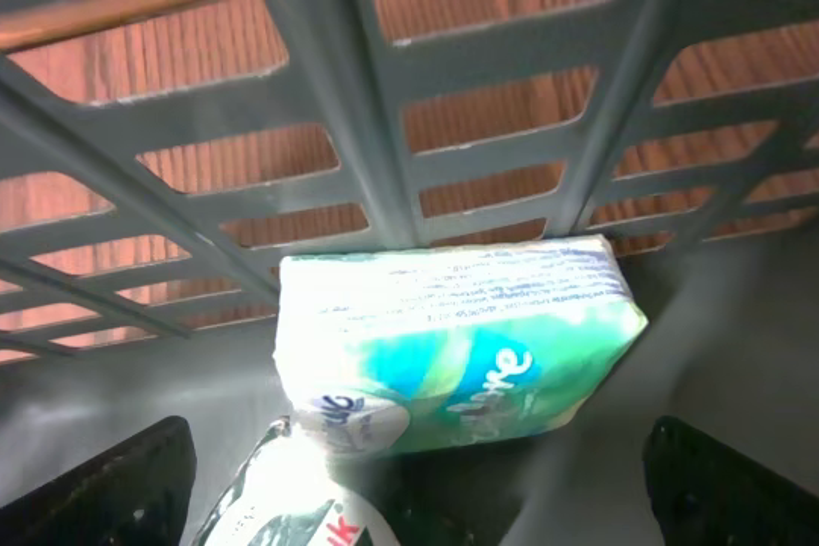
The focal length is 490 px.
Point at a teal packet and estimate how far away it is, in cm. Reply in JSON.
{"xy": [449, 346], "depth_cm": 9.3}
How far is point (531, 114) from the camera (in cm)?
17.6
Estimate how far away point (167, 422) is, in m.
0.089
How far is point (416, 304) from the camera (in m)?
0.094
